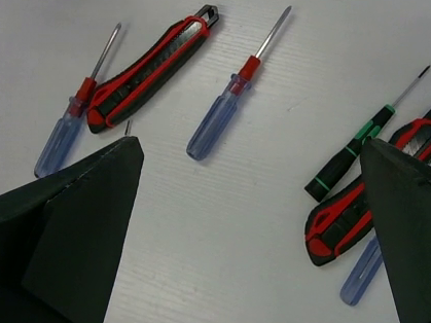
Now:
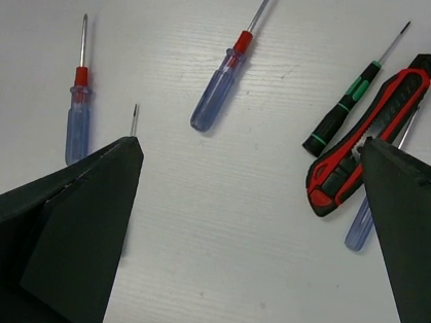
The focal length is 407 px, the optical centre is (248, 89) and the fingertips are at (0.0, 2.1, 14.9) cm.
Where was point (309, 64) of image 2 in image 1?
[318, 99]
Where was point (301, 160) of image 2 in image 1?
[302, 204]
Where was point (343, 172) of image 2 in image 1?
[345, 223]
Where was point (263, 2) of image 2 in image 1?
[276, 25]
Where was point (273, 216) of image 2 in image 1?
[266, 258]
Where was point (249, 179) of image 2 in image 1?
[244, 216]
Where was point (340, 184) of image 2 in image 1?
[341, 236]
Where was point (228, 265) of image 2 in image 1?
[216, 305]
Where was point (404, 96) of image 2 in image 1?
[417, 147]
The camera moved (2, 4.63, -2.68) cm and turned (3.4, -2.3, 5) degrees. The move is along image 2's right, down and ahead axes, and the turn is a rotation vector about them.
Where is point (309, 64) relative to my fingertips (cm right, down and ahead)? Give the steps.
In image 1: (318, 99)
Lens distortion: small
Corrected for the turn = (318, 99) rotated by (-3.4, 2.3, -5) degrees = (337, 116)
Parallax in y = 116 - 64 = 52 px
Pixels from centre = 116 - 89 = 27 px
Depth = (focal length * move down - pixels from centre * move ahead) / parallax = (407 * 4.63 - 27 * (-2.68)) / 52 = (1884.41 - (-72.36)) / 52 = 1956.77 / 52 = 37.6 cm
Right of the camera = (x - centre x) * depth / focal length = (309 - 248) * 37.6 / 407 = 5.6 cm
Down from the camera = (y - centre y) * depth / focal length = (64 - 89) * 37.6 / 407 = -2.3 cm
Offset = (right, down, depth) - fingertips = (5.6, -2.3, 37.6) - (0.0, 2.1, 14.9) = (5.6, -4.4, 22.7) cm
Would closing now pinch that exact spot? no
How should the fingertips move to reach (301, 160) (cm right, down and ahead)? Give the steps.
In image 1: (302, 204)
Lens distortion: small
Corrected for the turn = (302, 204) rotated by (-3.4, 2.3, -5) degrees = (331, 225)
Parallax in y = 225 - 160 = 65 px
Pixels from centre = 225 - 89 = 136 px
Depth = (focal length * move down - pixels from centre * move ahead) / parallax = (407 * 4.63 - 136 * (-2.68)) / 65 = (1884.41 - (-364.48)) / 65 = 2248.89 / 65 = 34.6 cm
Right of the camera = (x - centre x) * depth / focal length = (301 - 248) * 34.6 / 407 = 4.5 cm
Down from the camera = (y - centre y) * depth / focal length = (160 - 89) * 34.6 / 407 = 6.0 cm
Offset = (right, down, depth) - fingertips = (4.5, 6.0, 34.6) - (0.0, 2.1, 14.9) = (4.5, 3.9, 19.7) cm
Would closing now pinch that exact spot? no
